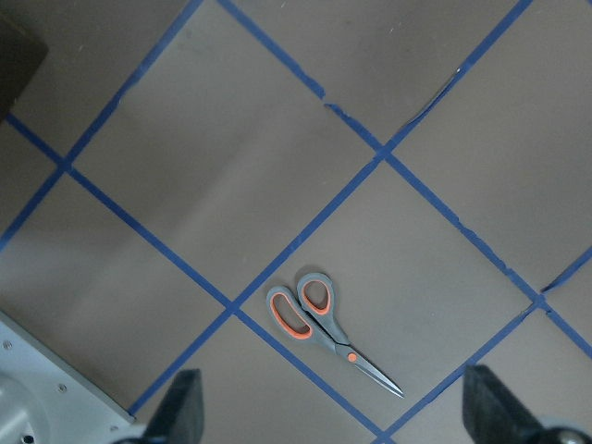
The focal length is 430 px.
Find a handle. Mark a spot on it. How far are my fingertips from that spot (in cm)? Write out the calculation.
Where the fingertips would meet: pixel (329, 378), depth ≈ 16.0 cm
Handle: pixel (313, 333), depth ≈ 47.6 cm
Ahead = object depth − fingertip depth = 47.6 − 16.0 = 31.6 cm
Right of the fingertips ≈ 0.5 cm
Down from the fingertips ≈ 6.4 cm
Distance = √(ahead² + right² + down²) = √(31.6² + 0.5² + 6.4²) = 32.2 cm
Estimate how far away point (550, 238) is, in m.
0.456
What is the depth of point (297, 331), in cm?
48.7
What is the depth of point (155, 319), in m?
0.490
